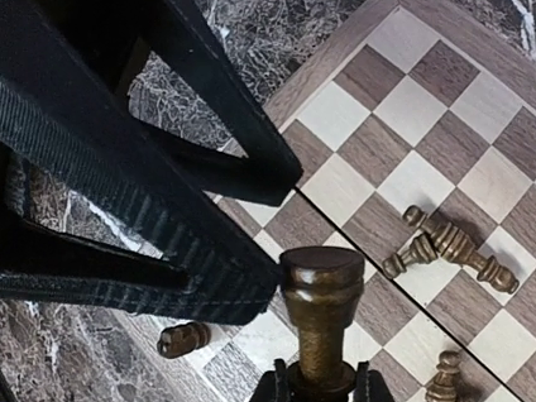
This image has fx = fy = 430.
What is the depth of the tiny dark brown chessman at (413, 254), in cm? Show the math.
True size ≈ 2.7 cm
Edges: (383, 269), (432, 245)
Size in pixels = √((432 − 383)² + (269 − 245)²) = 55 px
Depth = focal length × true size ÷ size in pixels = 430 × 2.7 ÷ 55 = 21.1 cm
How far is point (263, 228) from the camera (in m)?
0.238
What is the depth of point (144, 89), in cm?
30.5
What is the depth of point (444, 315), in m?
0.208
